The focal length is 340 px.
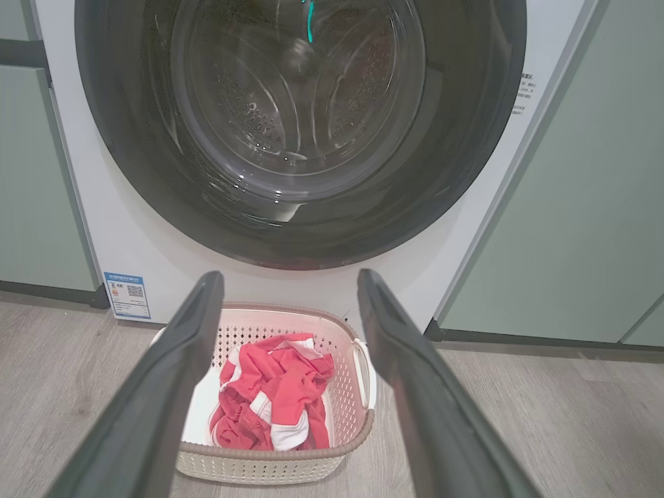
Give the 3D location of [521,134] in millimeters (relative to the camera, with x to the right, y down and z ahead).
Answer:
(249, -150, 468)

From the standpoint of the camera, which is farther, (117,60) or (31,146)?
(31,146)

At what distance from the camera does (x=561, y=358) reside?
32.66 inches

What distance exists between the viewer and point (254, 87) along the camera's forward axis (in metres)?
0.45

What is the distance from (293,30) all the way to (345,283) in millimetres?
381

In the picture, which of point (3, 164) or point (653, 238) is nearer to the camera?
point (3, 164)

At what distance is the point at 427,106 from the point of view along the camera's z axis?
0.42 metres

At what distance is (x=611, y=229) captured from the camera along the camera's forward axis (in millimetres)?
586

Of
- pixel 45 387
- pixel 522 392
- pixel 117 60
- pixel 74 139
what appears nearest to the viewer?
pixel 117 60

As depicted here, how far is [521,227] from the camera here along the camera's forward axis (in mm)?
570

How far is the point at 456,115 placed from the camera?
1.369 ft

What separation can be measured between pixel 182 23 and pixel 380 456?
67.8 centimetres

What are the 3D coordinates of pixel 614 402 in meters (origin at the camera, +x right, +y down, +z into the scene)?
(0.607, 0.331, 0.740)

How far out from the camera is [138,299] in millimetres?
604

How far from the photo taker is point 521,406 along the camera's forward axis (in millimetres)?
688

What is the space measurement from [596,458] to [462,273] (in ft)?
1.37

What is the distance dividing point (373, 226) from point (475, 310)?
1.069 ft

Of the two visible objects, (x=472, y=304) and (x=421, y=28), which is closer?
(x=421, y=28)

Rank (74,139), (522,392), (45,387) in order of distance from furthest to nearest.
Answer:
(522,392)
(45,387)
(74,139)

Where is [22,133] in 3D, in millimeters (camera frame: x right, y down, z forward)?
(-438, -167, 436)

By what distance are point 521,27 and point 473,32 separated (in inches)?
1.86

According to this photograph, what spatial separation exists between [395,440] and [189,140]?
581mm

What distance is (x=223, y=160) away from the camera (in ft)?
1.61
